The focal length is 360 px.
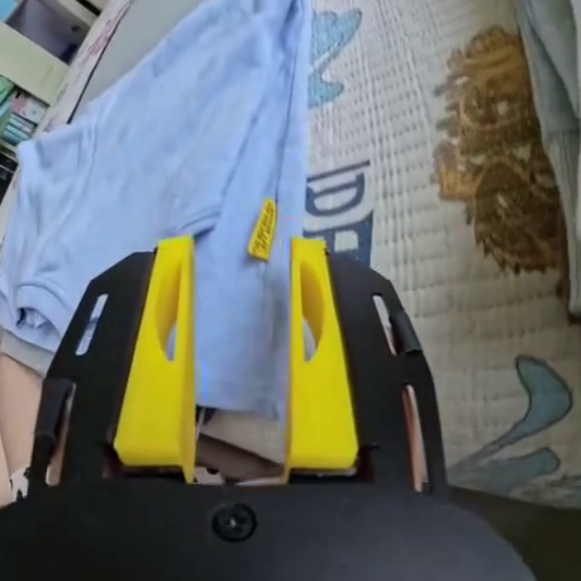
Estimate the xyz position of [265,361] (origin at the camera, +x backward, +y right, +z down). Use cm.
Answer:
(-24.5, -1.6, 4.9)

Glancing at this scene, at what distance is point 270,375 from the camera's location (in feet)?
0.791

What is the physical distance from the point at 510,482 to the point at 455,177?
7.31 inches

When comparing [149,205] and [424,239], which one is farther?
[149,205]

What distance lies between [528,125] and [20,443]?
693 millimetres

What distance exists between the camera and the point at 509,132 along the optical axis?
0.656 feet

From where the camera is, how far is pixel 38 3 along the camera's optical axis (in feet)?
7.276

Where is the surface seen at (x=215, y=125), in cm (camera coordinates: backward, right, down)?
(-31.9, -7.0, -15.9)

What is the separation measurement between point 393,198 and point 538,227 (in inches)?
3.80

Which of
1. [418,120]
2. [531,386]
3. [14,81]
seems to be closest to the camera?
[531,386]

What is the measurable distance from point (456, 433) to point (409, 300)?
82 millimetres

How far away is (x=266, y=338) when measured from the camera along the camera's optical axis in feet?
0.820

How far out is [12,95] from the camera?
2.265 m

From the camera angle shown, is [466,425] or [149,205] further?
[149,205]

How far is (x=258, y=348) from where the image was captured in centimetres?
24.9

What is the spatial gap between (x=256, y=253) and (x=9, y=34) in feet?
12.345

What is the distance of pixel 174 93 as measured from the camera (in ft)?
1.206

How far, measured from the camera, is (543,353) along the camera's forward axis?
0.554 ft

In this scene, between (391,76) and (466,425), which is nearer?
(466,425)

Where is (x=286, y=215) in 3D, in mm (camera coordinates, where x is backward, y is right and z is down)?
(-275, -2, -57)

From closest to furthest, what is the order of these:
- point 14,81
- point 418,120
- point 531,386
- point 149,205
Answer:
point 531,386 < point 418,120 < point 149,205 < point 14,81

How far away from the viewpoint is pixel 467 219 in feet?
0.677

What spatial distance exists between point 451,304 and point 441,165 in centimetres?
9.3
